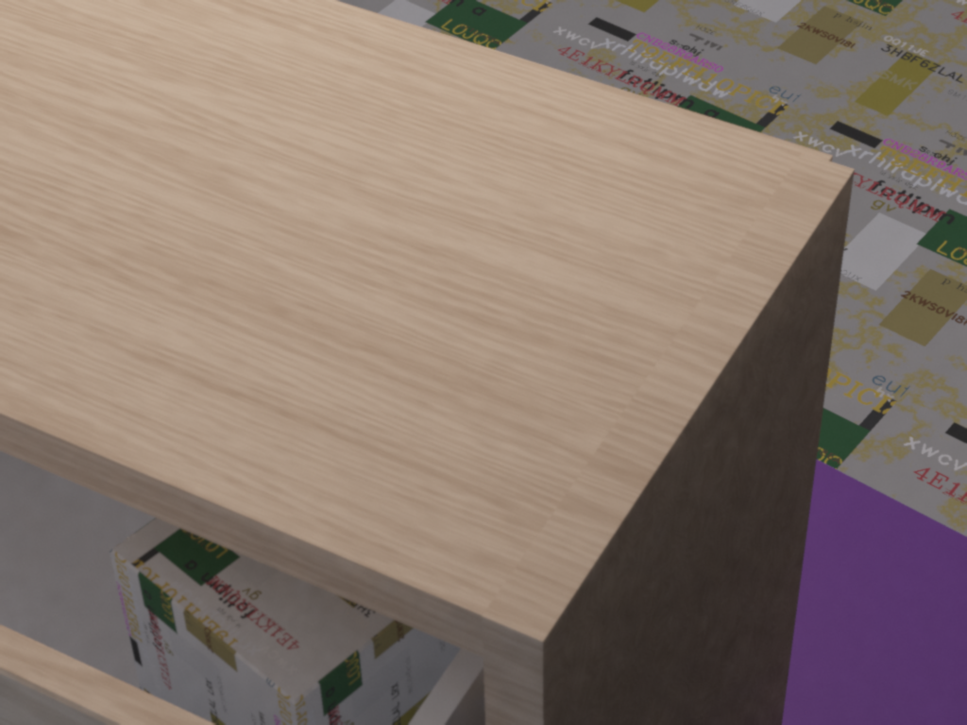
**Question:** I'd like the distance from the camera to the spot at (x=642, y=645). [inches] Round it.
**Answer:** 23 inches

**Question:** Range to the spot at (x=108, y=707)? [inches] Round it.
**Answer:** 20 inches

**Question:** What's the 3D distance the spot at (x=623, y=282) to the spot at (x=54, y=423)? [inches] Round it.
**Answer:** 6 inches

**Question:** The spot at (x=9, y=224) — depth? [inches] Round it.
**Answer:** 24 inches

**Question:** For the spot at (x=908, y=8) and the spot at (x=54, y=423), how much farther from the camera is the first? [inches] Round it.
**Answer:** 68 inches

